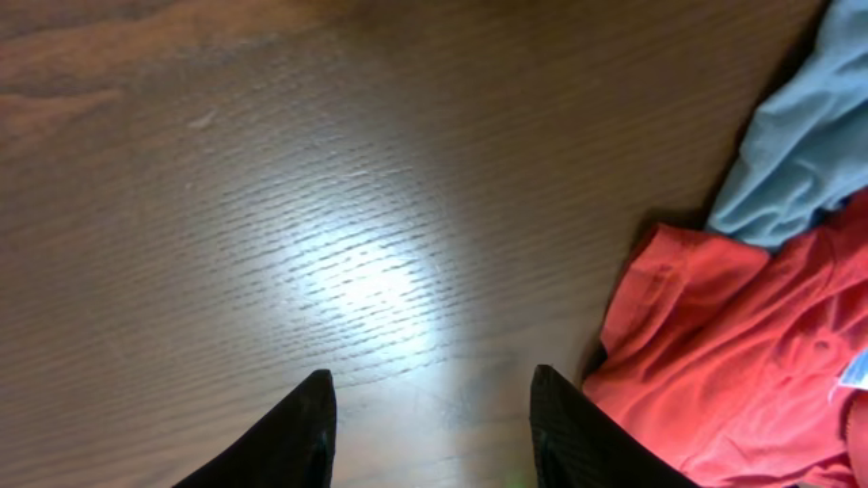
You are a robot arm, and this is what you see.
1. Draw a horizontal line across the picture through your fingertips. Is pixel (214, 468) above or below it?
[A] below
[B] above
[A]
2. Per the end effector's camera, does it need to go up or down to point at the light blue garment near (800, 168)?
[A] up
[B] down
[A]
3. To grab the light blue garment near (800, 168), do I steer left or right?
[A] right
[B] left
[A]
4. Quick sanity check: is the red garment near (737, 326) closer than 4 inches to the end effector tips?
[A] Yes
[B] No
[B]
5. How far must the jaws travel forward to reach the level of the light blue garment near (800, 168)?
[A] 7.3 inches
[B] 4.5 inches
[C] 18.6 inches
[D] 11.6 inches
[B]
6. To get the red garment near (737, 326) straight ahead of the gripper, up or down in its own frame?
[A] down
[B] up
[A]
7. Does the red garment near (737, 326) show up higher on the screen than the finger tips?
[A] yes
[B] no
[A]
